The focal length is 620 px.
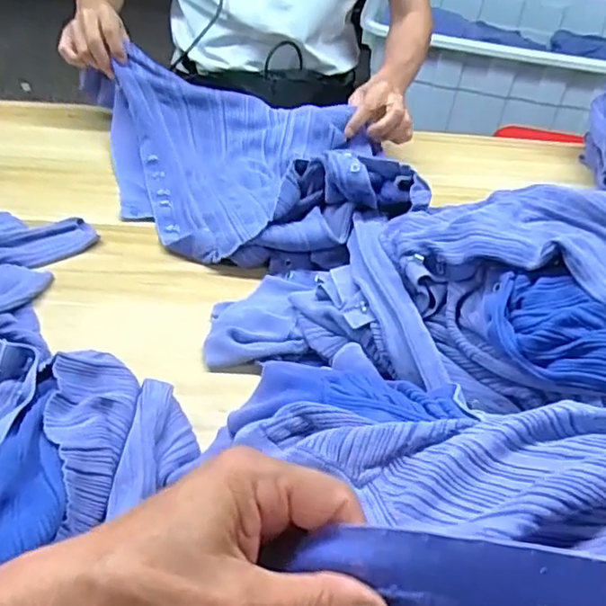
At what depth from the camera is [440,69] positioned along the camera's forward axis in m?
1.734

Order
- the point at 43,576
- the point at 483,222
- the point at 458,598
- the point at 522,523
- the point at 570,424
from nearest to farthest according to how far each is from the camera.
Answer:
the point at 43,576 < the point at 458,598 < the point at 522,523 < the point at 570,424 < the point at 483,222

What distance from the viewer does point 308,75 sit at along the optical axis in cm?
106.4

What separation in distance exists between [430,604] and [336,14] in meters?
1.009

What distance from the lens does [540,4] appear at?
2118mm

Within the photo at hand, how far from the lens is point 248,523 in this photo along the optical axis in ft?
0.726

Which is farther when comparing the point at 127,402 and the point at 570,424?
the point at 127,402

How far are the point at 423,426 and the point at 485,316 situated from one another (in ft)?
0.779

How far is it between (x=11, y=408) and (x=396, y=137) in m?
0.593

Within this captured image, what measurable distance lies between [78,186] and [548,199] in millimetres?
560

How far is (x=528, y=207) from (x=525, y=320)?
0.434 feet

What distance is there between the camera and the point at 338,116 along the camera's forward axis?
0.837 metres

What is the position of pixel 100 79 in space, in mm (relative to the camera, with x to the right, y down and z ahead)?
(-298, -328, 912)

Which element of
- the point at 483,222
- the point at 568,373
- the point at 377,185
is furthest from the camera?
the point at 377,185

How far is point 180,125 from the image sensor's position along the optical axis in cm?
85.3

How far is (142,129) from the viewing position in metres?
0.848

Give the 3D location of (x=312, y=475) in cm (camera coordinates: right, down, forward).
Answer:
(0.4, 6.6, 23.8)

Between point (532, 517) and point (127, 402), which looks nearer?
point (532, 517)

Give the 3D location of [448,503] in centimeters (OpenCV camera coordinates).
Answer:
(6.7, 9.2, 28.5)

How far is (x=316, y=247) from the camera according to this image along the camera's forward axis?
667mm

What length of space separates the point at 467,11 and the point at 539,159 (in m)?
1.439

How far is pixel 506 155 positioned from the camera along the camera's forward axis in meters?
1.002

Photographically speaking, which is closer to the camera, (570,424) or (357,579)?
(357,579)
